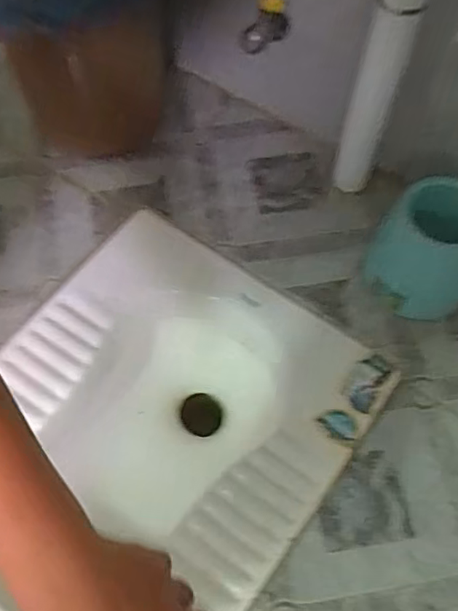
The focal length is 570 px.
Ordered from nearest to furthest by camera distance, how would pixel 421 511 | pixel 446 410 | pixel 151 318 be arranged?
pixel 421 511, pixel 446 410, pixel 151 318

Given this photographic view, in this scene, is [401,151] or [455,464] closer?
[455,464]

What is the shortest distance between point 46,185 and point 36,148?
0.07 meters

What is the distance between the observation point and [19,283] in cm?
72.0

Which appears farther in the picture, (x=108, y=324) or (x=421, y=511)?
(x=108, y=324)

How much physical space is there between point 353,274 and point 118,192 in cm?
33.4

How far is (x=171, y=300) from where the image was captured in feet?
2.36

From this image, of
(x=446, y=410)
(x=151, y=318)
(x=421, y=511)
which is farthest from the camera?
(x=151, y=318)

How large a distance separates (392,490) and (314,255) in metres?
0.30

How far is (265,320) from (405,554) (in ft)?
1.00

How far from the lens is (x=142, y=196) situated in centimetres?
78.0

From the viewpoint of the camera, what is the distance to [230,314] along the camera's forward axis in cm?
71.9

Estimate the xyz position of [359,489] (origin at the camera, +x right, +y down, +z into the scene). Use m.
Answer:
(0.140, 0.198, 0.600)

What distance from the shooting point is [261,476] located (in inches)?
24.04

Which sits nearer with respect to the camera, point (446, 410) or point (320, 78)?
point (446, 410)

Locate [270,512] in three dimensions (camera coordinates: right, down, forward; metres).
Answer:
(0.044, 0.221, 0.591)

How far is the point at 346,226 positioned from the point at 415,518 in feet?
1.19

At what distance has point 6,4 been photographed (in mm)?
587

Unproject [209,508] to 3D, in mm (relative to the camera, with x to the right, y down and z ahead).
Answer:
(-21, 220, 597)

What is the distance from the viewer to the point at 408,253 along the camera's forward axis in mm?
657

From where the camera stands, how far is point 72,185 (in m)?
0.80

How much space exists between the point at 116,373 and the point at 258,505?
25.8 centimetres

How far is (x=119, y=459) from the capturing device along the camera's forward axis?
2.555 feet
